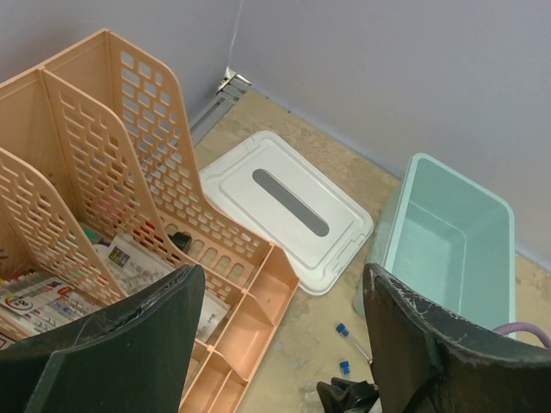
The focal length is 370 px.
nearer item, pixel (181, 138) vs pixel (475, 347): pixel (475, 347)
pixel (402, 343) depth value: 9 cm
measured distance pixel (65, 140) to pixel (392, 332): 39 cm
closest to lens, pixel (95, 124) or pixel (392, 332): pixel (392, 332)
pixel (65, 140) z distance from camera: 39 cm
pixel (92, 161) z-depth: 40 cm
Euclidean pixel (181, 138)–pixel (475, 347): 41 cm
